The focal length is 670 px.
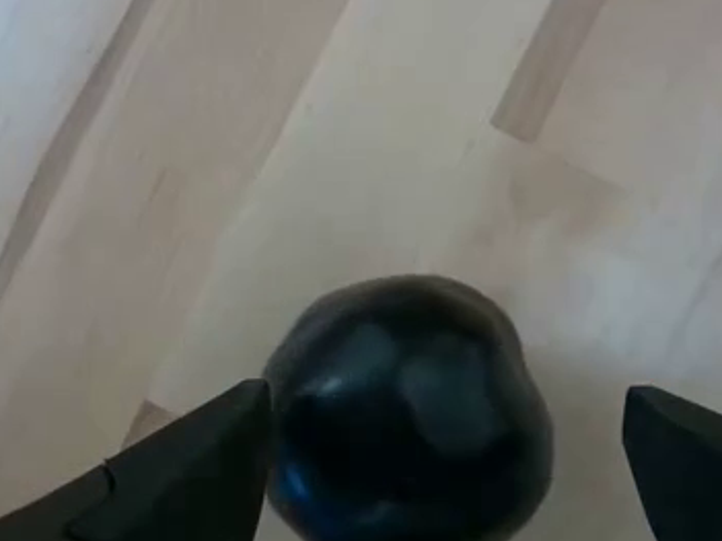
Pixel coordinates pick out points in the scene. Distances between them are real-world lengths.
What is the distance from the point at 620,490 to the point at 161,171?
131 millimetres

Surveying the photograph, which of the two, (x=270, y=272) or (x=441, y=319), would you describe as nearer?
(x=441, y=319)

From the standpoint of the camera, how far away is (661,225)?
15.0 centimetres

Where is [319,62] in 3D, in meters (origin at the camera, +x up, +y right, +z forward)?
(0.050, -0.010, 0.162)

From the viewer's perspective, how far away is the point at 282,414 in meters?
0.113

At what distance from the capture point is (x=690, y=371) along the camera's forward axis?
5.80 inches

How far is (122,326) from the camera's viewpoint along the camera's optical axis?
0.162 metres

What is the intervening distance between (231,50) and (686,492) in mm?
136

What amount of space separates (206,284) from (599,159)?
0.097m

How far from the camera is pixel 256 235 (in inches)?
6.31

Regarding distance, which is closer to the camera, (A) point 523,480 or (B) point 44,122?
(A) point 523,480

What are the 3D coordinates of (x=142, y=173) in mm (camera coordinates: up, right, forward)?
(23, -53, 164)

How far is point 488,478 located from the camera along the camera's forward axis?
10.7 cm

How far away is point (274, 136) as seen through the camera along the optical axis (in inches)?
6.36

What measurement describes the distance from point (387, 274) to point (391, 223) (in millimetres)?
12

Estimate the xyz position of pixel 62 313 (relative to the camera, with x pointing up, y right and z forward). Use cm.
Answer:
(-1.1, -7.2, 16.4)

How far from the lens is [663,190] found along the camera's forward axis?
0.151 m

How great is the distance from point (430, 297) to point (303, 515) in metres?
0.043

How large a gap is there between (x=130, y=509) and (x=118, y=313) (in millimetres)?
105

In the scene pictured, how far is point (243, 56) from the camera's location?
0.537 feet
